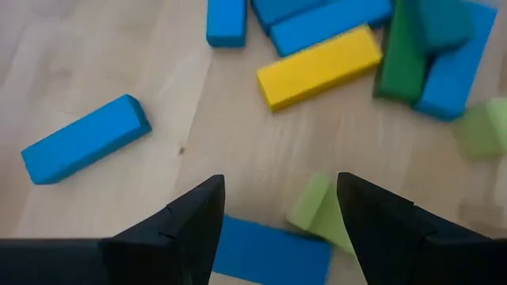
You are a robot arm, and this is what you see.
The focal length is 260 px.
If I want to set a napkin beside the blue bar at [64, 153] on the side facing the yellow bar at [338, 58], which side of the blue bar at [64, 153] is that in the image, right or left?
right
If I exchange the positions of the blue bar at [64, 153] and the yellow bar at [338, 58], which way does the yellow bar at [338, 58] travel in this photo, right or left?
left
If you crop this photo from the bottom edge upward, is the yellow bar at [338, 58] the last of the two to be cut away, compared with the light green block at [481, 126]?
yes
